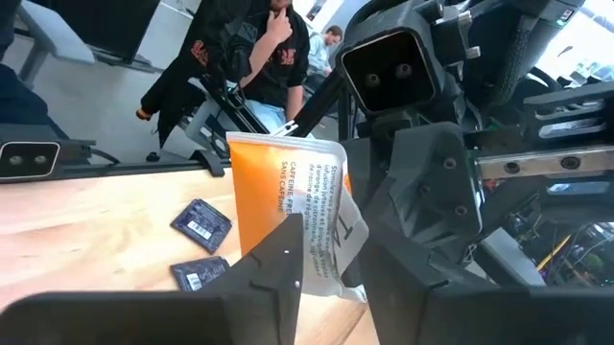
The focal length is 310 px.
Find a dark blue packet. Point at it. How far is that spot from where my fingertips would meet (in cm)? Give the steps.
Where the fingertips would meet: pixel (334, 227), depth ≈ 10.9 cm
Dark blue packet: pixel (203, 224), depth ≈ 41.2 cm
Forward = object depth − fingertip depth = 41.2 − 10.9 = 30.3 cm
Right of the fingertips ≈ -14.3 cm
Down from the fingertips ≈ 4.8 cm
Total distance = √(forward² + right² + down²) = √(30.3² + (-14.3)² + 4.8²) = 33.8 cm
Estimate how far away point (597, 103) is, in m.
0.123
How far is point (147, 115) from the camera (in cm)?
158.6
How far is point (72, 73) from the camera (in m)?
1.751
